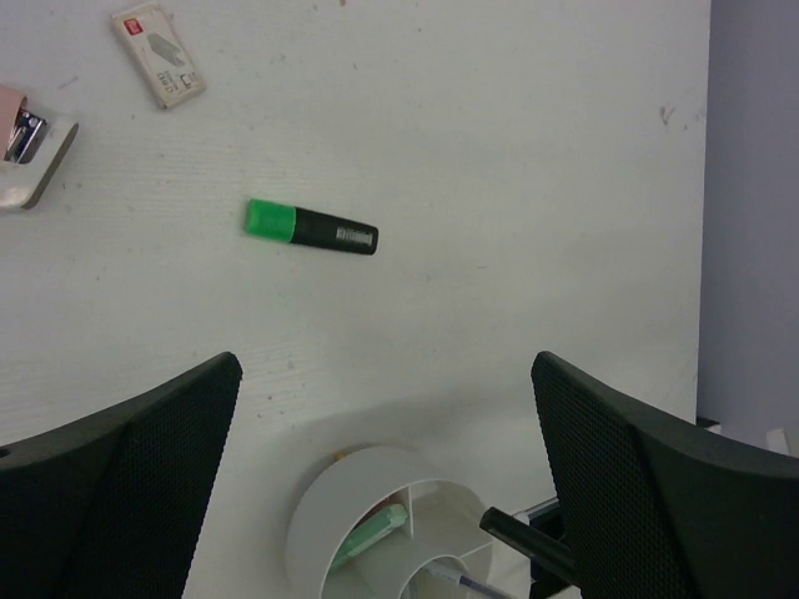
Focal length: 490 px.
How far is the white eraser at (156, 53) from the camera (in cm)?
31.3
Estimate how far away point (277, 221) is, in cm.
35.1
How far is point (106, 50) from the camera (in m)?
0.301
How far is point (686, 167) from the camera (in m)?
0.639
